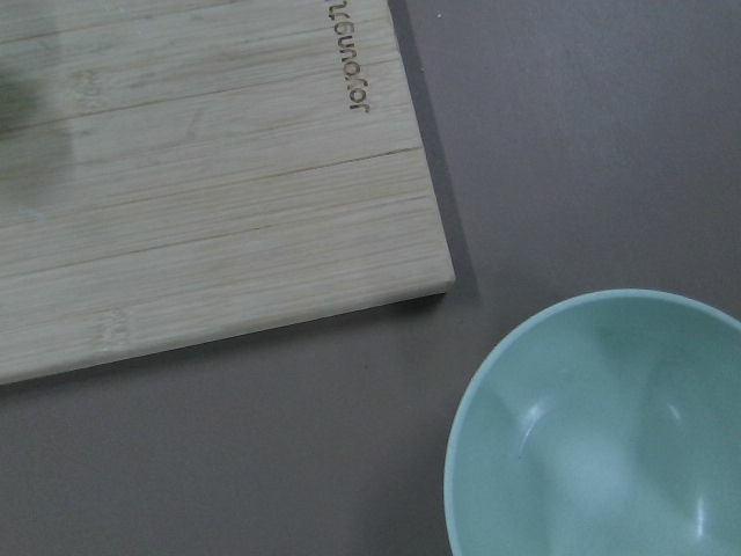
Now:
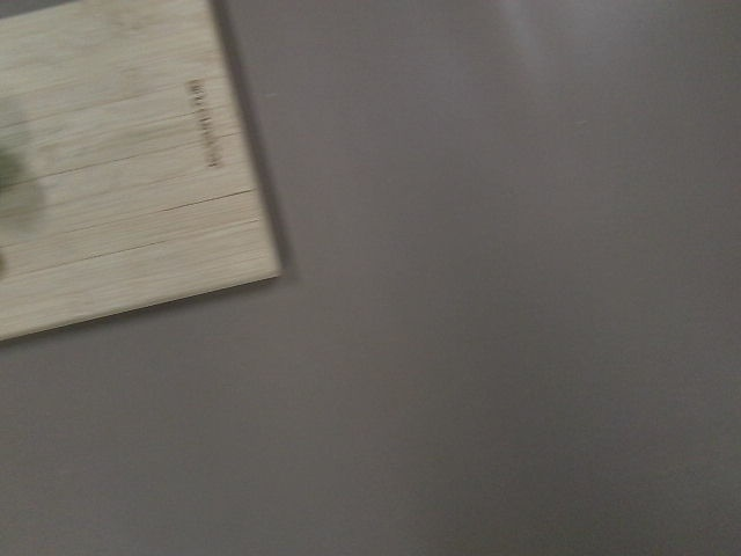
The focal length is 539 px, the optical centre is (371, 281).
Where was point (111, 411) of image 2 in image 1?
out of view
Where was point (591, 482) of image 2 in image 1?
out of view
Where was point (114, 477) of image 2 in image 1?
out of view
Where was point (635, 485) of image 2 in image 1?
out of view
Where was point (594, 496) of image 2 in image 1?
out of view
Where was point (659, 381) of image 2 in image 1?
out of view
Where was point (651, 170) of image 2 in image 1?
out of view
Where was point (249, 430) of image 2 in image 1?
out of view
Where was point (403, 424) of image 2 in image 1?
out of view
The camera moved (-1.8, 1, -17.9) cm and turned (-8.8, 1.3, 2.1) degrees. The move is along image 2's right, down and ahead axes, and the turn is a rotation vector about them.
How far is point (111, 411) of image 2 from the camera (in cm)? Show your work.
Same point in image 1: out of view, so can't triangulate
Depth: about 39.8 cm
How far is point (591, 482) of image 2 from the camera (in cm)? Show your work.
Same point in image 1: out of view, so can't triangulate
Depth: about 41.2 cm
